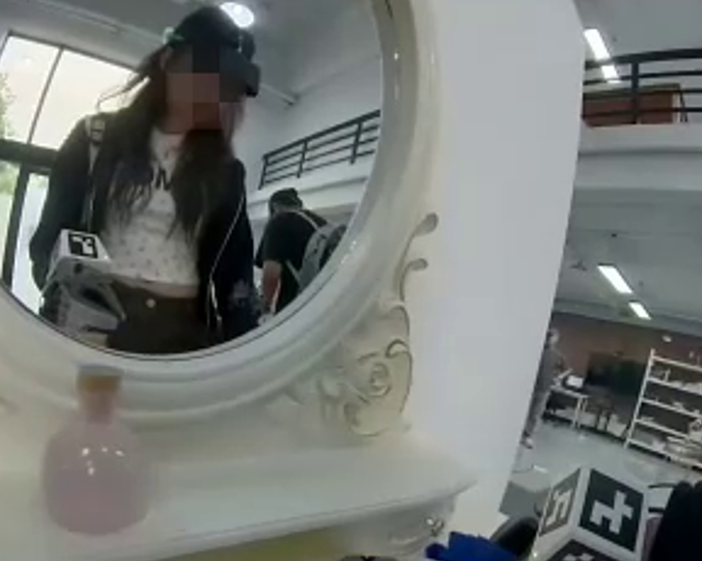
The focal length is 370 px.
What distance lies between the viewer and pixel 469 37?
526 mm

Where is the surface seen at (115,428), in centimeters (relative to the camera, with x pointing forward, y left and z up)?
(21.6, 16.4, -9.3)

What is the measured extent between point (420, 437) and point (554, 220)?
24.25 inches

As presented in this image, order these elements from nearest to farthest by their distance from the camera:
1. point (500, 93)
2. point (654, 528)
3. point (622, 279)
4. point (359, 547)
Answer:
point (654, 528)
point (359, 547)
point (500, 93)
point (622, 279)

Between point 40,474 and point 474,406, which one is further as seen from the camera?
point 474,406

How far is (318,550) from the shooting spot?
12.61 inches

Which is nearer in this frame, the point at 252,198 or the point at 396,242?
the point at 252,198

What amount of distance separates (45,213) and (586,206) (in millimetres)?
3676

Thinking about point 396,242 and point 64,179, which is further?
point 396,242

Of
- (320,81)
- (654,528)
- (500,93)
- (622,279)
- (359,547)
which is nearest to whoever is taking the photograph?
(654,528)

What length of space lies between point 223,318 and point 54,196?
184mm

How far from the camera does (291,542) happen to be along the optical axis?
32.4 centimetres

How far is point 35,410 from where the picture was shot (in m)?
0.221

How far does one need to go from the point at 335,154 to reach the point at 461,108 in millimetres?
221

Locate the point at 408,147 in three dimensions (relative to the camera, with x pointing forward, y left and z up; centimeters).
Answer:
(45.5, -6.8, 16.5)

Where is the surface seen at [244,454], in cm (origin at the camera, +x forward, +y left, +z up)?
(34.5, 11.3, -17.6)

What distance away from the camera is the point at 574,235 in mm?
3870

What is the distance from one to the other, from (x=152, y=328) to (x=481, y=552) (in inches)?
15.62

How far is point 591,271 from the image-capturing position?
4.028m

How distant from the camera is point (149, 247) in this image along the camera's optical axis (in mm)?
313

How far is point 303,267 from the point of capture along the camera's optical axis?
422mm

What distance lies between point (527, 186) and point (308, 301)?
532 mm

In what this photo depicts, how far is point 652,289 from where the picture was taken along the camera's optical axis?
371.2cm
